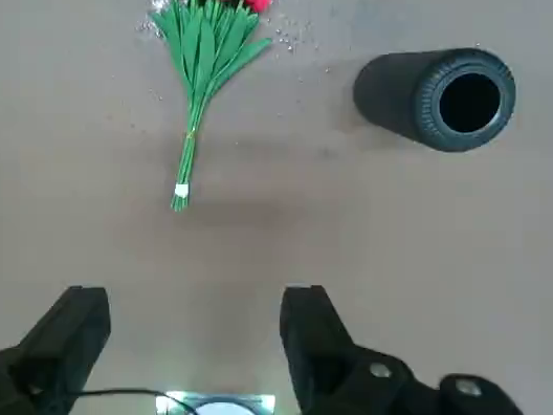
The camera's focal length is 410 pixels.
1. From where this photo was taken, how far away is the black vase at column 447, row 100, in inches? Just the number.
14.6
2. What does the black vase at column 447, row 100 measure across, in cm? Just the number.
9.0
